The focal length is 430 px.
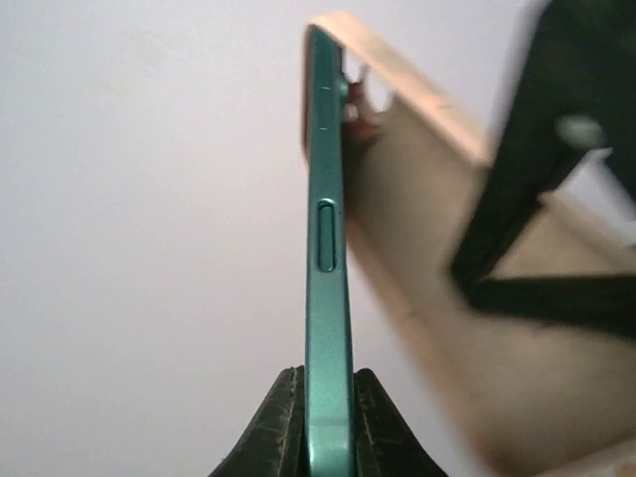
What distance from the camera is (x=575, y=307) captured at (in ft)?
0.284

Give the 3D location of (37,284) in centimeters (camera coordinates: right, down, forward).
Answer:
(-32.7, 5.4, 49.7)

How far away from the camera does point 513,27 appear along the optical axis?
16.74 inches

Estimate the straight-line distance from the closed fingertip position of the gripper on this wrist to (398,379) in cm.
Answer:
41.7

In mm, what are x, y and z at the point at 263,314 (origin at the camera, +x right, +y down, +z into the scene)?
(-61, 85, 484)

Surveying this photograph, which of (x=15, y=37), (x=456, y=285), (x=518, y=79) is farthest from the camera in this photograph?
(x=15, y=37)

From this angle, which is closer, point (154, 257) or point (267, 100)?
point (267, 100)

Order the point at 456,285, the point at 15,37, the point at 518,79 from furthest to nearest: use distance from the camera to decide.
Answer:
the point at 15,37 → the point at 456,285 → the point at 518,79

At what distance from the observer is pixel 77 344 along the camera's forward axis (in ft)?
1.655

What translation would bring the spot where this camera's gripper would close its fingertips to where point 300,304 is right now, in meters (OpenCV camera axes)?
(-0.022, 0.039, 0.384)

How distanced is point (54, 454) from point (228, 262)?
0.331 m

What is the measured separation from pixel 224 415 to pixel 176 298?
0.150 metres

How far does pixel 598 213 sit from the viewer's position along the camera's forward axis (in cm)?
43.7

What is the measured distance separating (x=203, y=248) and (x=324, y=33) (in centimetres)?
37.2

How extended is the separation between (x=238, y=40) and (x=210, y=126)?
9.4 centimetres

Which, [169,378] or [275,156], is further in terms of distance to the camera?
[169,378]

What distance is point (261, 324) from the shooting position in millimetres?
486

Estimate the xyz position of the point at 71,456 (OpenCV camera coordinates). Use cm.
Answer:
(-30.3, 26.8, 52.4)

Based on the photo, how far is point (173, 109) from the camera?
46.0 centimetres

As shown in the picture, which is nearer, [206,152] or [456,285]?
[456,285]

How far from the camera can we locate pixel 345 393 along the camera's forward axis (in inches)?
2.86

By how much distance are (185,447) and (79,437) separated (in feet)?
0.431

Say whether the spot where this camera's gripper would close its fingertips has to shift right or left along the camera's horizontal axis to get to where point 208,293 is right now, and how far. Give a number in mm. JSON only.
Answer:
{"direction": "left", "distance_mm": 126}

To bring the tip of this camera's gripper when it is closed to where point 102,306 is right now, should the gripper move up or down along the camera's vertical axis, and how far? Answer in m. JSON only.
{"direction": "down", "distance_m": 0.044}

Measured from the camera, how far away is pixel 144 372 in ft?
1.652

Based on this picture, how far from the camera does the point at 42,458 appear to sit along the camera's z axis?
0.527 meters

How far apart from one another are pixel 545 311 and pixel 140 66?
1.569 feet
